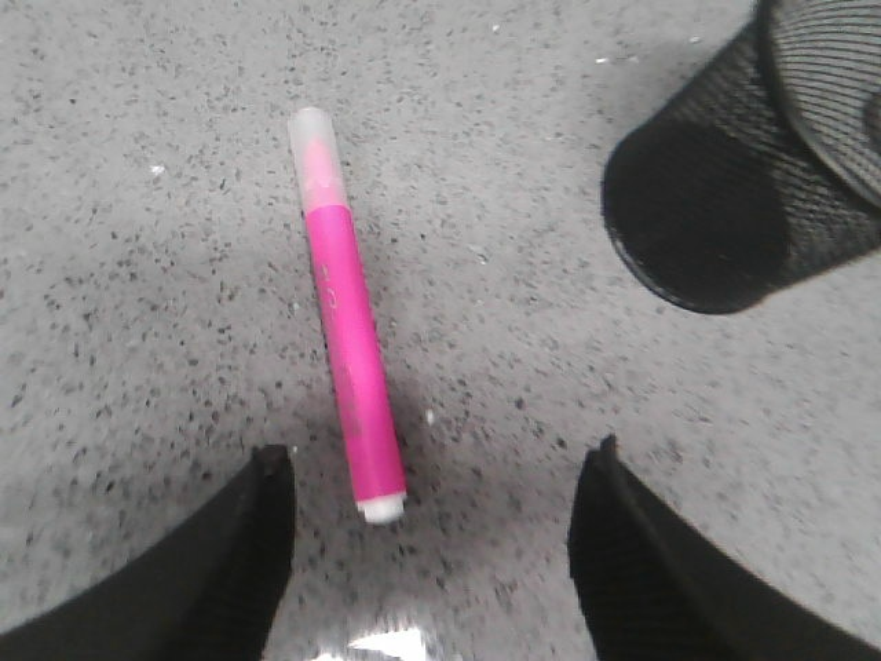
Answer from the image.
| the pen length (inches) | 5.4 |
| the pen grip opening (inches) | 0.6 |
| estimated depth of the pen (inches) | 8.3 |
